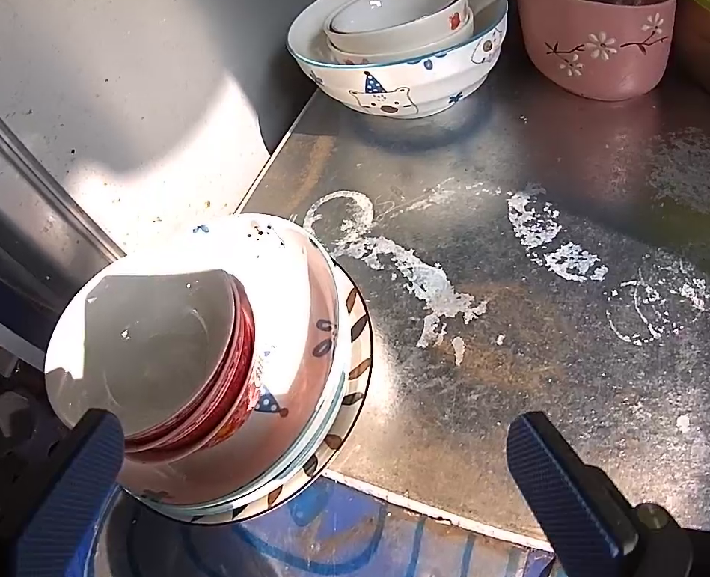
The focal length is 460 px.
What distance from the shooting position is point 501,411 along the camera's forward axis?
24.6 centimetres

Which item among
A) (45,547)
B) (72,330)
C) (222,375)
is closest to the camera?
(45,547)

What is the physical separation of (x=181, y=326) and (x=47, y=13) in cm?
25.4

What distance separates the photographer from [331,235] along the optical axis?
349 mm

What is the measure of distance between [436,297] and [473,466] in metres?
0.11

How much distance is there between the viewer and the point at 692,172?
0.950ft

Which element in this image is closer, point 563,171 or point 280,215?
point 563,171

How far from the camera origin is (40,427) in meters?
0.13

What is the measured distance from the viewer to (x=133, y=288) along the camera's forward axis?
229mm

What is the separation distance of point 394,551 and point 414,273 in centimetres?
17.8

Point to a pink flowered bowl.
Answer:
(601, 25)

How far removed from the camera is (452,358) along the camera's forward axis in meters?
0.27

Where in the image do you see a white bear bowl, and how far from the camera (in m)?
(398, 88), 0.320 m

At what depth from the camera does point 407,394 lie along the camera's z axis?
26.8 cm

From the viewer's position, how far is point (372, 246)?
1.091 ft

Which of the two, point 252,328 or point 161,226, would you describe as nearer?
point 252,328

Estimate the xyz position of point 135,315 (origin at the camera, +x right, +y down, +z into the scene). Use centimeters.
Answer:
(-11.8, 1.5, 22.7)

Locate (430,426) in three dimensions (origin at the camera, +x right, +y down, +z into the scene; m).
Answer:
(0.044, 0.078, 0.253)

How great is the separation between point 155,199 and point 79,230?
81 mm
